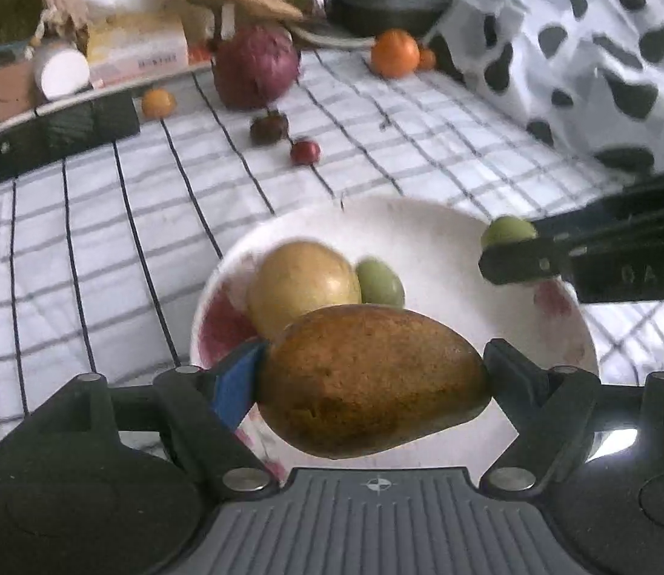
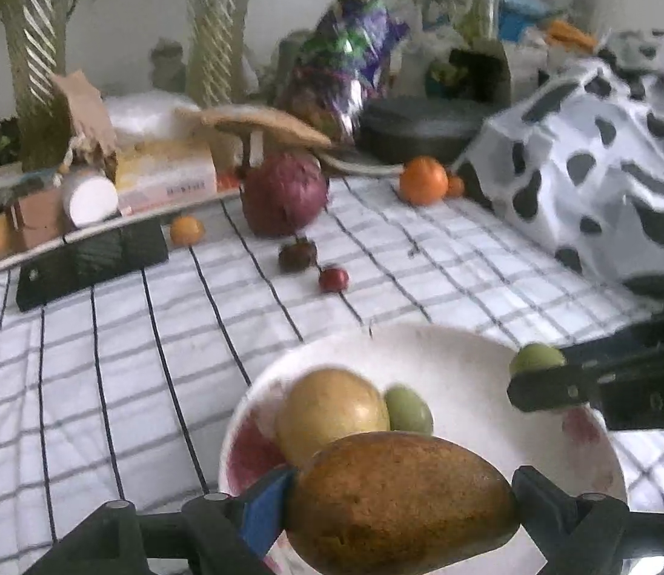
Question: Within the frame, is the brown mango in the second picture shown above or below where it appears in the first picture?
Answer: Below.

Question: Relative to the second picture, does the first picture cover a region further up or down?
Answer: Down.

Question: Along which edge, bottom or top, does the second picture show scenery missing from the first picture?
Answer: Top.

